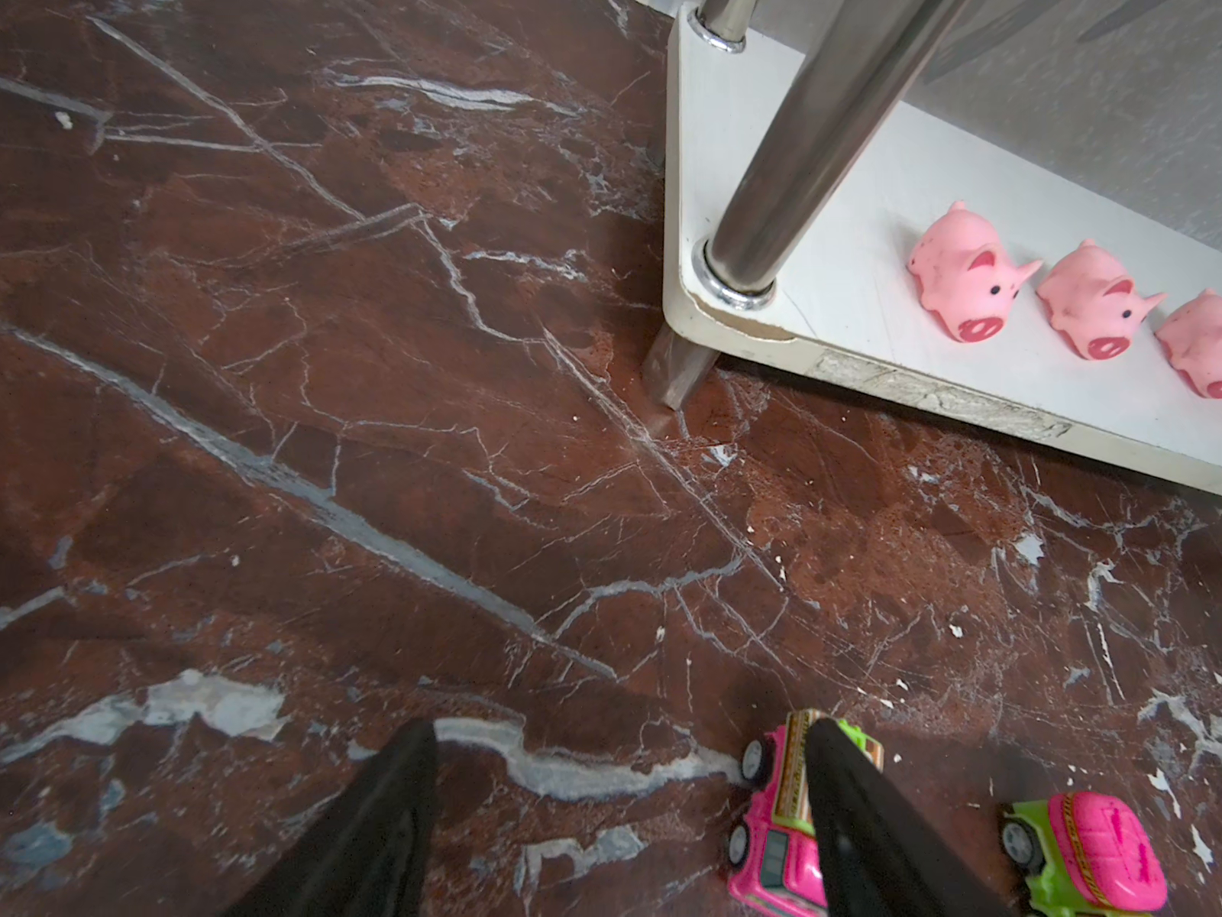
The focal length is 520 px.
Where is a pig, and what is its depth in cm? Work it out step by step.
Location: (969, 281)
Edge pixels: (920, 241), (1010, 309)
Apparent span = sqrt((1010 - 920)^2 + (309 - 241)^2) = 113 px
Physical span: about 4.1 cm
Depth = focal length * physical span / apparent span = 520 * 4.1 / 113 = 18.9 cm
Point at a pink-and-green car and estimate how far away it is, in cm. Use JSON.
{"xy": [1076, 842], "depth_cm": 16.7}
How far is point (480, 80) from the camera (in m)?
0.286
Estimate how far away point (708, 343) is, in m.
0.178
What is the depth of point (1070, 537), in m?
0.276
